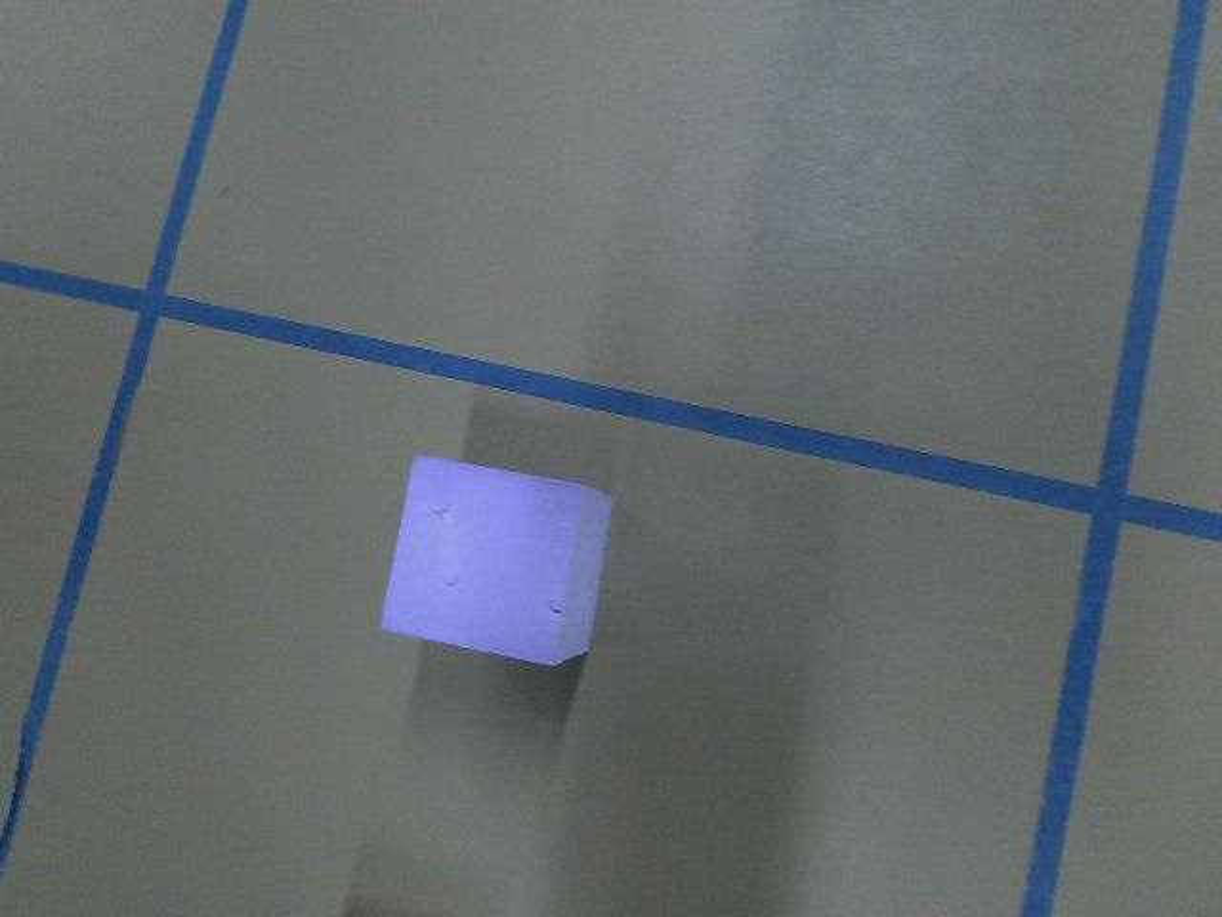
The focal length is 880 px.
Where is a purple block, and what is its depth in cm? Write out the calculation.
Position in the image: (499, 553)
Endpoints: (482, 649), (516, 473)
Apparent size = sqrt((516 - 482)^2 + (649 - 473)^2) = 179 px
Real size: about 6.0 cm
Distance from the camera = focal length * real size / apparent size = 880 * 6.0 / 179 = 29.5 cm
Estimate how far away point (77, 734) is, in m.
0.38
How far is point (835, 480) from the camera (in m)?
0.34
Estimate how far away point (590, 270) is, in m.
0.37
